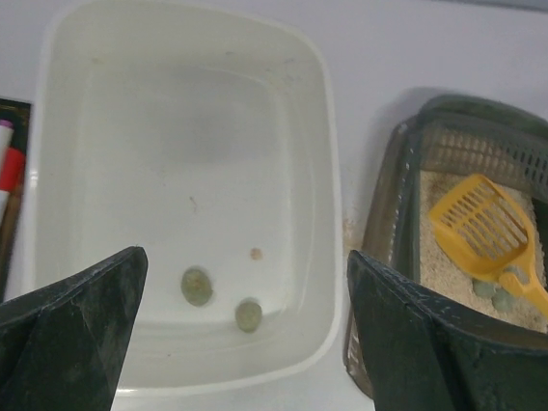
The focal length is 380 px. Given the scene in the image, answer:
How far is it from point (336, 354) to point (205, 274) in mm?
182

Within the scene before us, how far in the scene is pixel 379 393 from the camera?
0.114m

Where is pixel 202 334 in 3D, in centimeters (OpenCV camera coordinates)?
(-7.6, 13.5, 39.1)

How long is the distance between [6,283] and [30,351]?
33.7 cm

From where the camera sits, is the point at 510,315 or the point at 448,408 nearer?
the point at 448,408

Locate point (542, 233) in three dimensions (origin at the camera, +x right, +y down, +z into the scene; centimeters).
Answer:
(37.4, 4.0, 53.4)

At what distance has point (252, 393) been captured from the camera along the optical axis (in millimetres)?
404

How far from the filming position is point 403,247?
1.401 feet

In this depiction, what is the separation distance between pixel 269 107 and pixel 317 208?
142mm

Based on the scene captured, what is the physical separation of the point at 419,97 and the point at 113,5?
404mm

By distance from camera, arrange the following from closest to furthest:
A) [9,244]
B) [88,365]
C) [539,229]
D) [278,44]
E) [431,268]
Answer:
[88,365], [9,244], [278,44], [431,268], [539,229]

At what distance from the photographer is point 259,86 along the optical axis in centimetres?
45.8

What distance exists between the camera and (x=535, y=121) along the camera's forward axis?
50.2cm

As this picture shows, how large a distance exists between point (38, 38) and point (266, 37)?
0.241 meters

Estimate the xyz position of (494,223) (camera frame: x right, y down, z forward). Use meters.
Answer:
(0.261, 0.021, 0.454)

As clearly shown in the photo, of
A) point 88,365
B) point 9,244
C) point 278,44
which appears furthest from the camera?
point 278,44

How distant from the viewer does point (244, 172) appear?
0.438m

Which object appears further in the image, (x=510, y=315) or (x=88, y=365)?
(x=510, y=315)

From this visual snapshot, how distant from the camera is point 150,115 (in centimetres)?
41.4

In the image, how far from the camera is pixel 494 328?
78mm

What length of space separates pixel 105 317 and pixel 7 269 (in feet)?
1.014

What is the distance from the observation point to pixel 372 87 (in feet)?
1.699

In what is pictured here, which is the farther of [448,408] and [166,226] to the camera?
[166,226]
